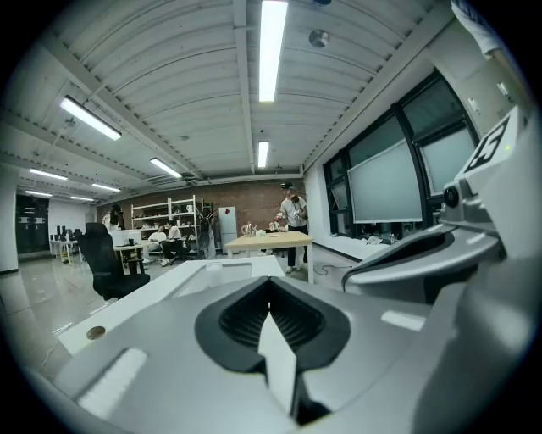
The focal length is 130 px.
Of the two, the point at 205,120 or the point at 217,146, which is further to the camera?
the point at 217,146

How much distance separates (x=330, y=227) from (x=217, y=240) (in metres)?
3.311

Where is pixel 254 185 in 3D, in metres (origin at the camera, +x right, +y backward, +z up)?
(-0.546, -4.176, 1.037)

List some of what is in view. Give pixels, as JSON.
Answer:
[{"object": "cup", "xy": [213, 267]}]

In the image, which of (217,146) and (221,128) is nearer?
(221,128)

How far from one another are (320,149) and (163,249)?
4.547m

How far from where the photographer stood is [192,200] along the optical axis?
348.7 centimetres

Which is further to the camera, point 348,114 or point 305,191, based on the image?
point 305,191

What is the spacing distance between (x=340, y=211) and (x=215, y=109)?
10.860 ft

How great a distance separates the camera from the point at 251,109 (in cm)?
163.9

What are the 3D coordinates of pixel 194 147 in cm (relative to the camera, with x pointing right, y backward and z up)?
(-168.6, -237.3, 152.8)

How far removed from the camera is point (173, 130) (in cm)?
171.3

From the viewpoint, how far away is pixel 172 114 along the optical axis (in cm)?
134.5

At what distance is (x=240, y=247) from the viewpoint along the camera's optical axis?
125.3 cm

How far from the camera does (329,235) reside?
3143 millimetres

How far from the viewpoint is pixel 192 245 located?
3454 mm

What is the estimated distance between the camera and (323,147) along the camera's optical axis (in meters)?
2.676

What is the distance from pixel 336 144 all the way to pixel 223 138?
238.1 centimetres
